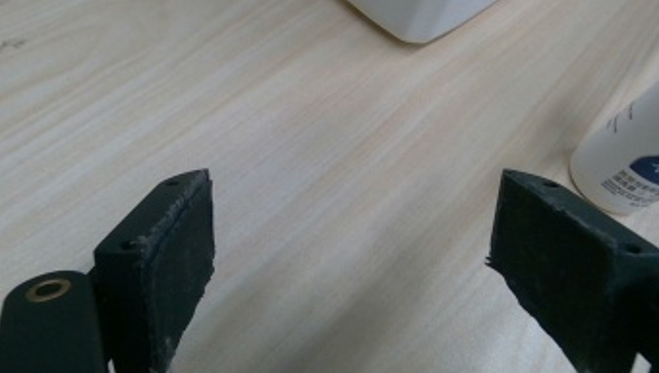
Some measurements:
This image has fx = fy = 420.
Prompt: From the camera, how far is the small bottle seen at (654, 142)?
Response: The camera is separated from the small bottle seen at (654, 142) by 12.9cm.

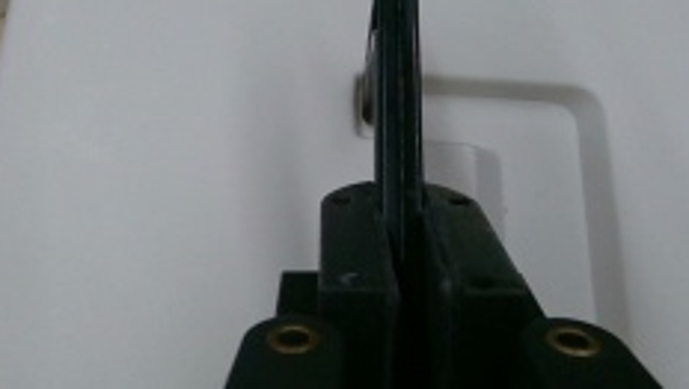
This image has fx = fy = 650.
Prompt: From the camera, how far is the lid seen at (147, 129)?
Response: The camera is separated from the lid seen at (147, 129) by 11.5cm.

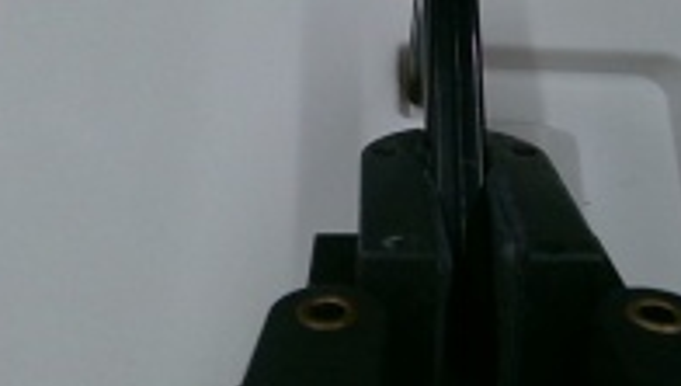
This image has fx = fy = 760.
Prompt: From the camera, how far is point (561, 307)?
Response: The camera is separated from point (561, 307) by 7.4cm.

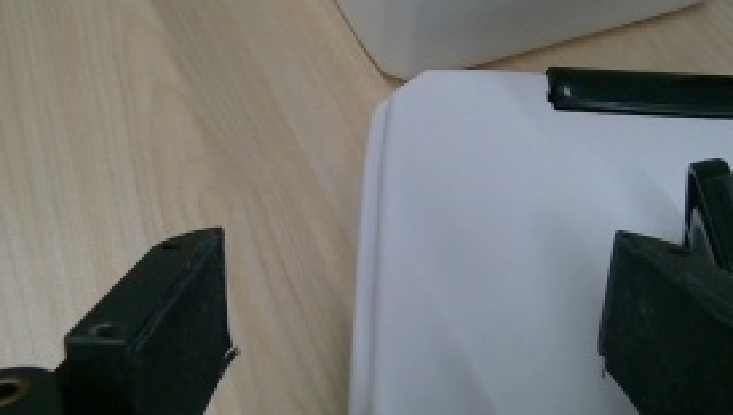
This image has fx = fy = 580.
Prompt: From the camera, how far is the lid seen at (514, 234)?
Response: The camera is separated from the lid seen at (514, 234) by 15.7cm.

